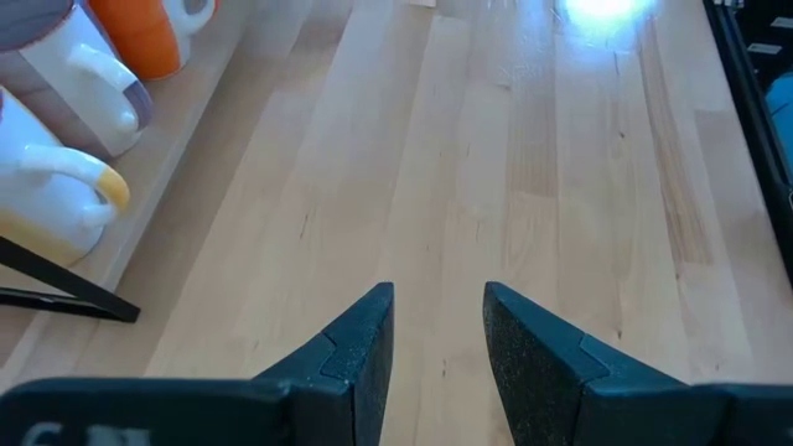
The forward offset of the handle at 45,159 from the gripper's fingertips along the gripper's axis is 10 cm.
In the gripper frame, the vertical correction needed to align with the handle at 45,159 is 2 cm up.
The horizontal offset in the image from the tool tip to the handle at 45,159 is 19 cm to the left.
